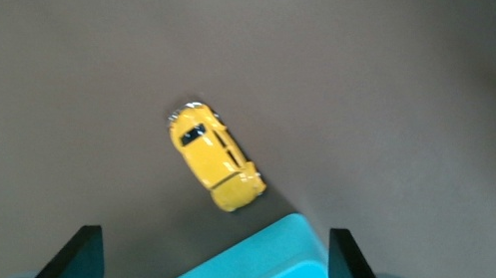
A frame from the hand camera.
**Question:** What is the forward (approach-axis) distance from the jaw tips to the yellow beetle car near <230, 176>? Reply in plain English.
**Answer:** Only counting the approach direction, the yellow beetle car near <230, 176> is forward of the fingertip plane by 173 millimeters.

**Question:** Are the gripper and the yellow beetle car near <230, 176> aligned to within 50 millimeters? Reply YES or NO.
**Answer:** YES

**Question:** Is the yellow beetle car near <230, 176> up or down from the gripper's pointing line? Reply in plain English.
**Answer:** In the gripper's own frame, the vertical direction toward the yellow beetle car near <230, 176> is down.

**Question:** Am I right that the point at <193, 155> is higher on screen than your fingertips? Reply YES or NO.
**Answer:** YES.

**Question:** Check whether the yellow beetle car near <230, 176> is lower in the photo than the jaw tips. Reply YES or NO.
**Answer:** NO.

